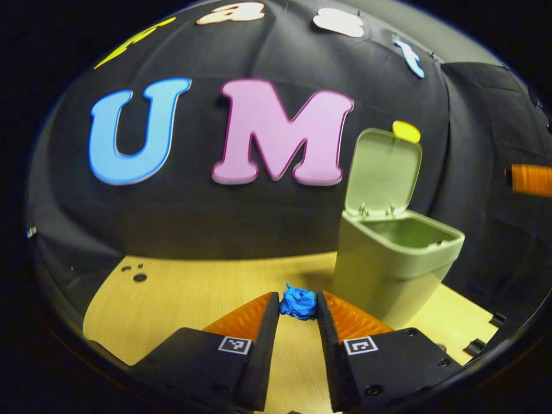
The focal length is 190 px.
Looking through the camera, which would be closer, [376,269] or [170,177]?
[376,269]

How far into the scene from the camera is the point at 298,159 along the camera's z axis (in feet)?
1.55

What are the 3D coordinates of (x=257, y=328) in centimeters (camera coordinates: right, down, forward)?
(-1.2, 7.4, 7.9)

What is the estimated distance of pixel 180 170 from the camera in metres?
0.40

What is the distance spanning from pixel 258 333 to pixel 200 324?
1.207 feet

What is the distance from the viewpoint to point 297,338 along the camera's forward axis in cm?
28.9

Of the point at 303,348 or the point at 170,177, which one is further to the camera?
the point at 170,177

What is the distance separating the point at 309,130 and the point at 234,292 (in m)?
0.53

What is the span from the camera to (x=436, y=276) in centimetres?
20.6

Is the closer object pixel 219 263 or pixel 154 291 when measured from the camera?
pixel 154 291

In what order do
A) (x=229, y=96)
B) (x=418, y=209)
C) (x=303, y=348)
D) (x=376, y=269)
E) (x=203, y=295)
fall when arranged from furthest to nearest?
1. (x=418, y=209)
2. (x=203, y=295)
3. (x=229, y=96)
4. (x=303, y=348)
5. (x=376, y=269)

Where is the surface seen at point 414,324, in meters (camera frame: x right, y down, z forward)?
(0.332, 0.335, 0.263)

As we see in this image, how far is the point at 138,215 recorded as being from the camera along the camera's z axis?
424mm

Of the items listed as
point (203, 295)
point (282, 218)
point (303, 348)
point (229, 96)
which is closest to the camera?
point (303, 348)

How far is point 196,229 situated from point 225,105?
1.247 ft

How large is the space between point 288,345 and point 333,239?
439 millimetres

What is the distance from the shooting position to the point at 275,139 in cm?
43.0

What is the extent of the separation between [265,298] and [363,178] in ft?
1.02

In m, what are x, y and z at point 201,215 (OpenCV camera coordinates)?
(-0.206, 0.027, 0.479)

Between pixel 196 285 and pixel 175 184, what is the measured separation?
0.32 metres

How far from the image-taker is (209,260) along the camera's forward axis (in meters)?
0.56

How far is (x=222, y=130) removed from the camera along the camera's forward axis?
1.271 ft

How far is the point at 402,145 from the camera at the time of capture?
12.06 inches
